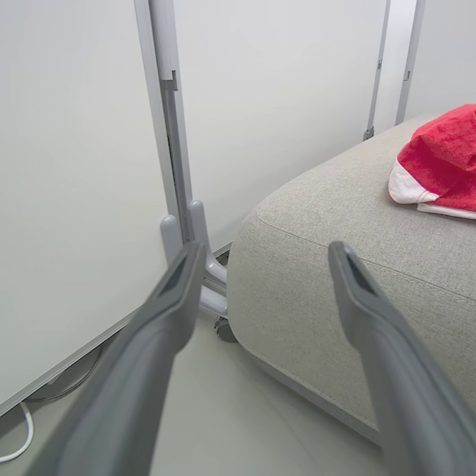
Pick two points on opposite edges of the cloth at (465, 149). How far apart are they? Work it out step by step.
Real size ≈ 12.4 cm
Edges: (454, 216), (473, 104)
Apparent size = √((473 - 454)² + (216 - 104)²) = 114 px
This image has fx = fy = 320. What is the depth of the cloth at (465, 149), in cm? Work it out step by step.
Depth = focal length · real size / apparent size = 320 · 12.4 / 114 = 34.8 cm
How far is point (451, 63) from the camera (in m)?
1.199
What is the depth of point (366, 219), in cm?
39.7
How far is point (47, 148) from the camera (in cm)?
43.3
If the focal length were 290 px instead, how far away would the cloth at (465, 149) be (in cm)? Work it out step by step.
Depth = focal length · real size / apparent size = 290 · 12.4 / 114 = 31.5 cm
